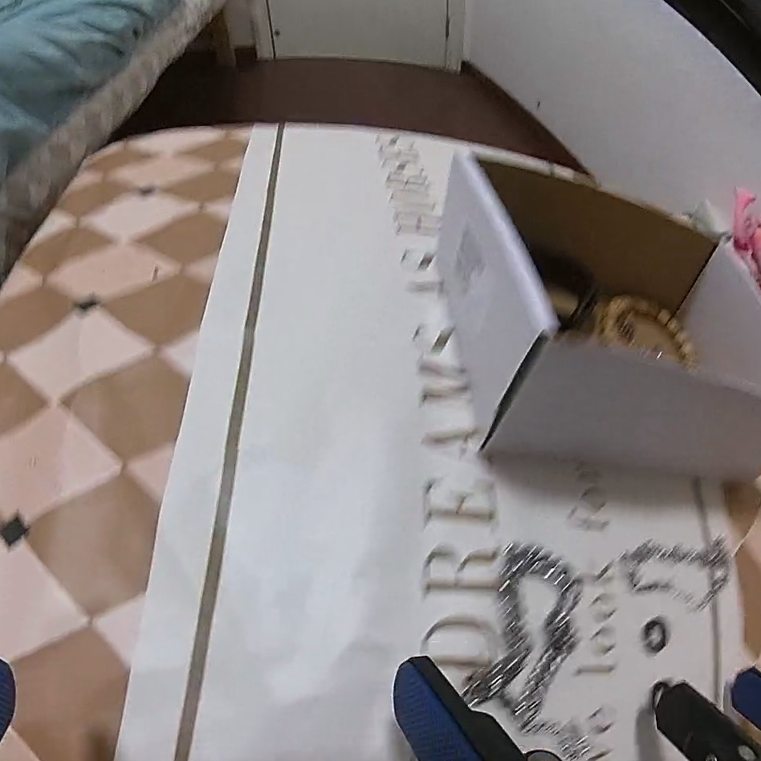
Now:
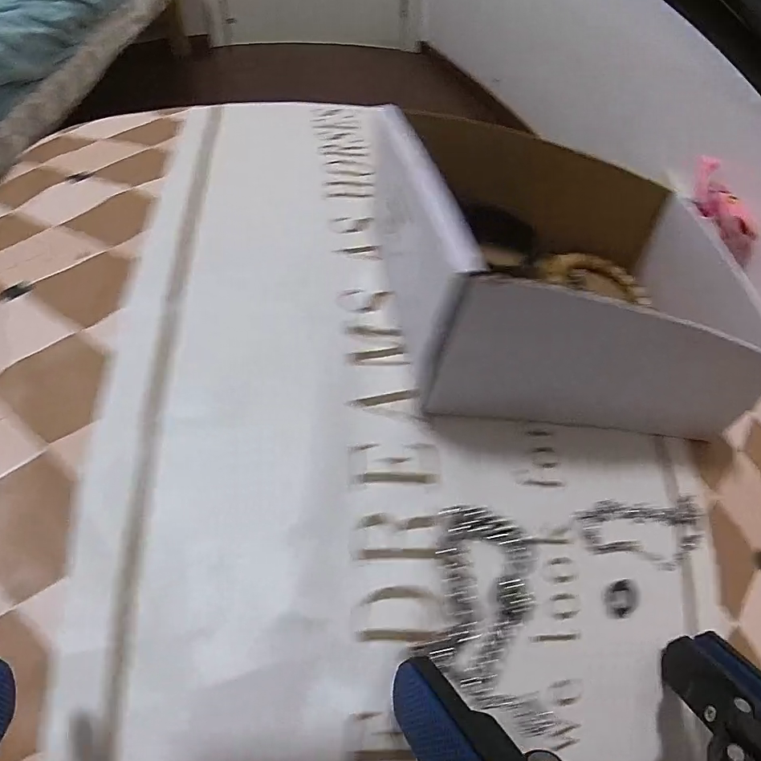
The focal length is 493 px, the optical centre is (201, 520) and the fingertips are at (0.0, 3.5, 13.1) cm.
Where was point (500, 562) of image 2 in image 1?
[550, 597]
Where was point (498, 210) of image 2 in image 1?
[557, 254]
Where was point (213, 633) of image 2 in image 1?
[286, 654]
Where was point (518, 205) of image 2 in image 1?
[576, 249]
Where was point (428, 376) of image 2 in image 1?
[492, 420]
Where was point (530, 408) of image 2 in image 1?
[582, 452]
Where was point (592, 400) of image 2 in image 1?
[639, 447]
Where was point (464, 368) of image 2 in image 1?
[528, 416]
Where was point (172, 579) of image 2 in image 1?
[247, 601]
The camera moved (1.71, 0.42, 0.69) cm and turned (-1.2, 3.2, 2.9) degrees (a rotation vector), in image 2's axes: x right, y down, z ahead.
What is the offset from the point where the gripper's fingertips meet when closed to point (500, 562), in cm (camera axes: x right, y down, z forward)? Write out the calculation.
Same point in image 1: (550, 597)
Lens distortion: too large to triangulate
Estimated depth ≈ 14.3 cm
Right of the camera ≈ 10.0 cm
Down from the camera ≈ 1.4 cm
Offset = (right, down, depth) - fingertips = (10.0, 1.4, 14.3) - (0.0, 3.5, 13.1) = (10.0, -2.1, 1.2) cm
Between the fingers? no
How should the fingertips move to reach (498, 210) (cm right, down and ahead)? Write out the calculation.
Same point in image 1: (557, 254)
Lens distortion: significant, but it mostly cancels in the depth
With the camera's turn undone = (557, 254) rotated by (1.2, -3.2, -2.9) degrees = (507, 234)
Shift in y = 234 - 210 = 24 px
Pixels from centre = 234 - 520 = -286 px
Depth = (focal length · move down - pixels from centre · move ahead) / shift = (493 · 0.42 - (-286) · 0.69) / 24 = (207.06 - (-197.34)) / 24 = 404.4 / 24 = 16.8 cm
Right of the camera ≈ 14.1 cm
Down from the camera ≈ -14.7 cm
Offset = (right, down, depth) - fingertips = (14.1, -14.7, 16.8) - (0.0, 3.5, 13.1) = (14.1, -18.2, 3.7) cm
Between the fingers? no
